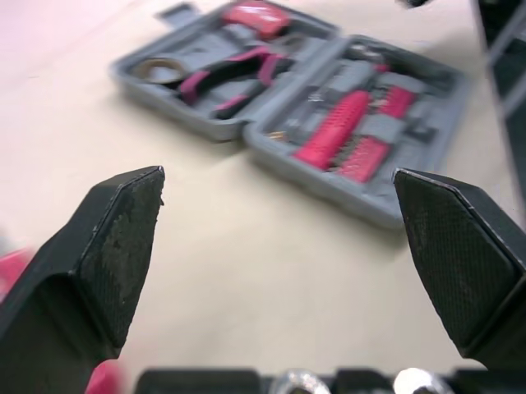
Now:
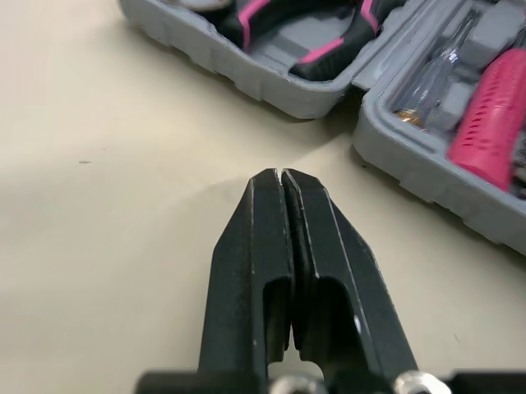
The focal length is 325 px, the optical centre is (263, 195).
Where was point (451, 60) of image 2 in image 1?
[315, 100]
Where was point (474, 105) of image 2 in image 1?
[322, 126]
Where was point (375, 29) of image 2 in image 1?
[265, 86]
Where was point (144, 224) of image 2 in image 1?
hidden
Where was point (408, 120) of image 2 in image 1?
[275, 137]
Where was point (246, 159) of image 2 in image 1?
[186, 165]
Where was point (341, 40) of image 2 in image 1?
[242, 95]
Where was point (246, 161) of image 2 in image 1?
[186, 166]
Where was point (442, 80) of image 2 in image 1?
[305, 113]
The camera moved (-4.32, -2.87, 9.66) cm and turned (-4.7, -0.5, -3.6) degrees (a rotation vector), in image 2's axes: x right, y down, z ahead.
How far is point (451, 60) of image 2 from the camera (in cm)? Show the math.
Match in image 1: (315, 100)
Lens distortion: small
Corrected for the turn = (315, 100) rotated by (4.7, 0.5, 3.6) degrees = (326, 74)
Disparity in x = 326 - 451 = -125 px
Pixels from centre = 326 - 263 = 63 px
Depth = (focal length · move right - pixels from centre · move ahead) / disparity = (325 · (-4.32) - 63 · 9.66) / (-125) = (-1404 - 608.58) / (-125) = -2012.58 / (-125) = 16.1 cm
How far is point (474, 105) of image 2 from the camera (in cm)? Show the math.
Match in image 1: (322, 126)
Lens distortion: small
Corrected for the turn = (322, 126) rotated by (4.7, 0.5, 3.6) degrees = (331, 102)
Disparity in x = 331 - 474 = -143 px
Pixels from centre = 331 - 263 = 68 px
Depth = (focal length · move right - pixels from centre · move ahead) / disparity = (325 · (-4.32) - 68 · 9.66) / (-143) = (-1404 - 656.88) / (-143) = -2060.88 / (-143) = 14.4 cm
